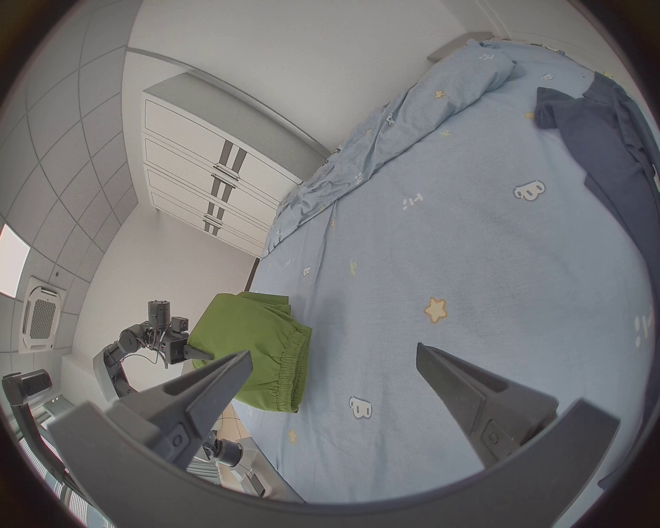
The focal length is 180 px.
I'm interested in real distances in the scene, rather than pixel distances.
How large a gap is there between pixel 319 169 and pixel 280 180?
39.4 centimetres

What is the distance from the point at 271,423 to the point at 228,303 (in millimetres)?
378

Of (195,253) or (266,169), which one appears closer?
(266,169)

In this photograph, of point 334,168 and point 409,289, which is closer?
point 409,289

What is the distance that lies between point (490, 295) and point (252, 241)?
2323 millimetres

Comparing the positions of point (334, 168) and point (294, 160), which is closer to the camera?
point (334, 168)

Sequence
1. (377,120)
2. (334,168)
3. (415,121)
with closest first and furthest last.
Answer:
(415,121)
(377,120)
(334,168)

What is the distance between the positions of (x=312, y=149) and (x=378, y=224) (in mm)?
1471

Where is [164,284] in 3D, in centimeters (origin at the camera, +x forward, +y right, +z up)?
(203.6, -241.3, -28.3)

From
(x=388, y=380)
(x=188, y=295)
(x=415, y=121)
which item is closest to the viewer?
(x=388, y=380)

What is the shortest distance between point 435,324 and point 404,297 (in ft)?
0.235

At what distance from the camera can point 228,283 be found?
2.419m

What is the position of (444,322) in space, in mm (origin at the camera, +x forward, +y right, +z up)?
(215, 161, -80)

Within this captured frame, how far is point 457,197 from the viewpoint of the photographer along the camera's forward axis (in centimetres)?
26.9

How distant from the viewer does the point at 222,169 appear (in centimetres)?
122.0

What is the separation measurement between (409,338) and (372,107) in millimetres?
1599

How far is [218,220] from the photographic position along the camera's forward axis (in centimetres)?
183.8

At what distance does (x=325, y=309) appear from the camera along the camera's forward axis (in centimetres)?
44.1

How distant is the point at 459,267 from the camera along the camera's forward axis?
0.228 metres

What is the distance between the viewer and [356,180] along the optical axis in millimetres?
584

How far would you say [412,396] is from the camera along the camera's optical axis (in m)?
0.199

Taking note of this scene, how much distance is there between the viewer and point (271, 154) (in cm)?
115.4

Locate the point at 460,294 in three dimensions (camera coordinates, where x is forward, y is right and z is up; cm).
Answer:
(21.3, 18.3, -4.2)
